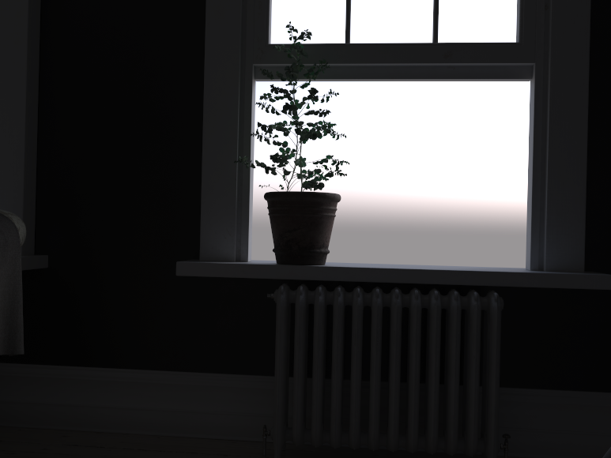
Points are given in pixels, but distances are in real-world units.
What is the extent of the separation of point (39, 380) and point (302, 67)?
6.97 feet

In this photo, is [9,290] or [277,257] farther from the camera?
[277,257]

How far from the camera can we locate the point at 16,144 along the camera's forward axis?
357 centimetres

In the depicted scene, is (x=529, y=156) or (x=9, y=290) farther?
(x=529, y=156)

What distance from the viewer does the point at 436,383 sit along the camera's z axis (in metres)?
3.12

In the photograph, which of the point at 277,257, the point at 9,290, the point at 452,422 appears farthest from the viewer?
the point at 277,257

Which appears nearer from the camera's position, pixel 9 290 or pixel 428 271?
pixel 9 290

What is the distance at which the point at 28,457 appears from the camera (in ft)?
10.5

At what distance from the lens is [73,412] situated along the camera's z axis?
3638mm

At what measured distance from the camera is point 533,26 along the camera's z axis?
3366mm

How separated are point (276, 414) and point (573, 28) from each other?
2.27 metres

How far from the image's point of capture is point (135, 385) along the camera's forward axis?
363 cm

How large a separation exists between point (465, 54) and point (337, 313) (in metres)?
1.39

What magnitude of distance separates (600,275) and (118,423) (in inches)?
97.0

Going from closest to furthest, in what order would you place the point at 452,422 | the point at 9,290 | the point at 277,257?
the point at 9,290
the point at 452,422
the point at 277,257

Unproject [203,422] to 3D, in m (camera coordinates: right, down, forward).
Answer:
(-0.52, 0.99, 3.57)

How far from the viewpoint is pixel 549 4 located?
11.0ft

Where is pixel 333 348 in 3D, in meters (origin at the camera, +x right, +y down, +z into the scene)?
(0.12, 0.54, 3.18)

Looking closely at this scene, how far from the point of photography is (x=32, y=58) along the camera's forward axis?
363cm

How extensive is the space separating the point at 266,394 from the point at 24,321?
136 cm

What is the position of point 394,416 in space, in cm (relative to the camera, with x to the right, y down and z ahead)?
(39, 84, 314)

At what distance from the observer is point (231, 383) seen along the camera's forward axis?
3580mm

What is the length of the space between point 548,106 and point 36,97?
2598mm
